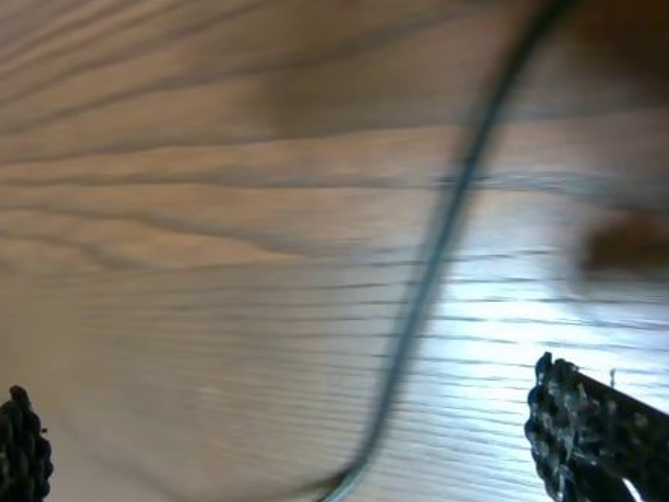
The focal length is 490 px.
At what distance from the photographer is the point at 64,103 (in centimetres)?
16.9

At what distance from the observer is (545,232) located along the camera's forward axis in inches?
4.55

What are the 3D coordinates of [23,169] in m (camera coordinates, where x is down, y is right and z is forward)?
(-0.035, -0.133, 0.195)

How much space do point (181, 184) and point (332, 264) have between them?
0.191 feet

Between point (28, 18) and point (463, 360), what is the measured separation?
0.18m

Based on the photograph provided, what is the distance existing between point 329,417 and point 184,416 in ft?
0.25

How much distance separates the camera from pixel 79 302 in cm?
21.2

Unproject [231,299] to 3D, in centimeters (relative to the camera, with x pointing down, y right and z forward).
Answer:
(1.7, -3.6, 16.7)

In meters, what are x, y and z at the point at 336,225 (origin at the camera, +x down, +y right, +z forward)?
(-0.007, 0.000, 0.138)

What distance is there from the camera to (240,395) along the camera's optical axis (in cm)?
18.3

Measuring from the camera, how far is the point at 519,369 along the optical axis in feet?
0.43

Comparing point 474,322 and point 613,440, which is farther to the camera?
point 474,322

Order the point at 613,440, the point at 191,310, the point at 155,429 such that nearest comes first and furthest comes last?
the point at 613,440 < the point at 191,310 < the point at 155,429

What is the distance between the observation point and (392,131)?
0.399 feet

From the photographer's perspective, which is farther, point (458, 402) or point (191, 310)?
point (191, 310)

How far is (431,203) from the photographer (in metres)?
0.12

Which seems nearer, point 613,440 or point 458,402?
point 613,440

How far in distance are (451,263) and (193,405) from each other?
129 millimetres

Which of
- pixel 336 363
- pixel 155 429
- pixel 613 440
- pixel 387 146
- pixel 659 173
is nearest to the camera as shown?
pixel 613 440

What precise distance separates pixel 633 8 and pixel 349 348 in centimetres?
10.5

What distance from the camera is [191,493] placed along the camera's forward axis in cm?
22.6

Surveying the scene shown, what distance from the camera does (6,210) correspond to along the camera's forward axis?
0.699ft
